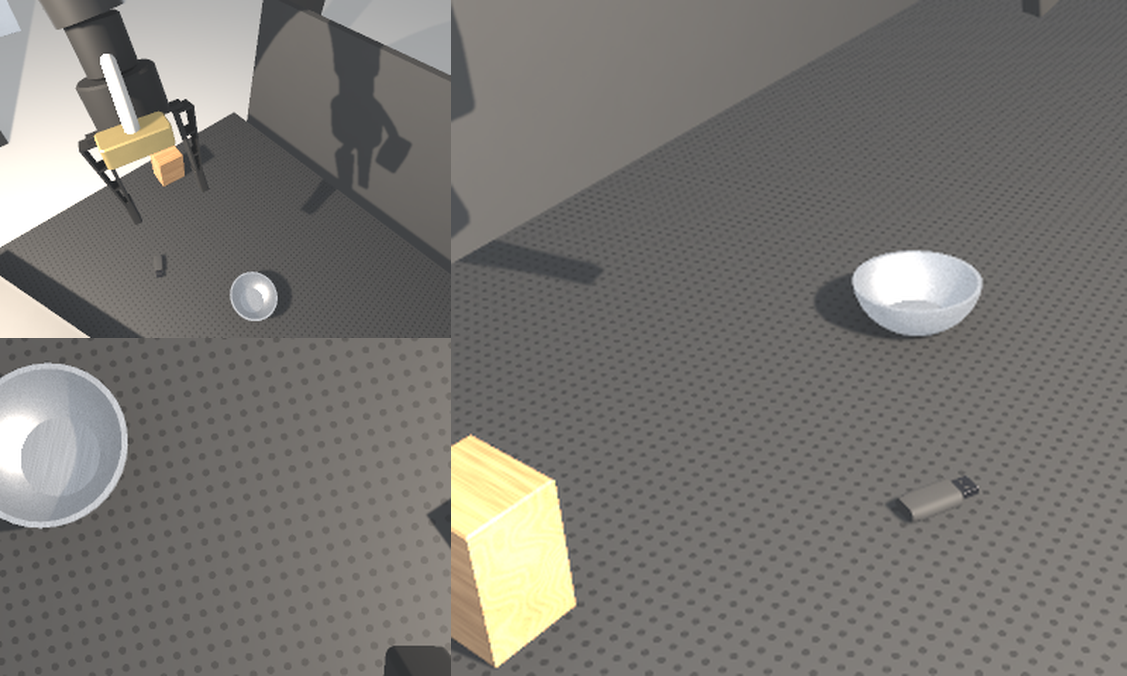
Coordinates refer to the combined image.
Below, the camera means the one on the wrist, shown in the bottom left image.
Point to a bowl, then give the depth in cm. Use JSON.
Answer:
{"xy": [44, 446], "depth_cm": 39.6}

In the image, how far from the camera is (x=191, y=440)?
395 mm

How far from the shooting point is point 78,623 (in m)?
0.384

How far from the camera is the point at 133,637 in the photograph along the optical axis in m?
0.381

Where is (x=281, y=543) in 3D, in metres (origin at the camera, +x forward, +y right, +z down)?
(0.383, 0.030, 0.019)

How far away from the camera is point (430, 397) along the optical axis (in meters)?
0.389

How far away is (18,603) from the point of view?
0.388m

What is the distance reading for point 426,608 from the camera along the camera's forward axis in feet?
1.220

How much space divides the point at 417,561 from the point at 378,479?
0.154 ft

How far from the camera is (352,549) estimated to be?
0.379 meters

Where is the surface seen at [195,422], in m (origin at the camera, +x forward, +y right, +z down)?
(0.396, -0.016, -0.046)

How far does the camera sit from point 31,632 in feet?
1.263
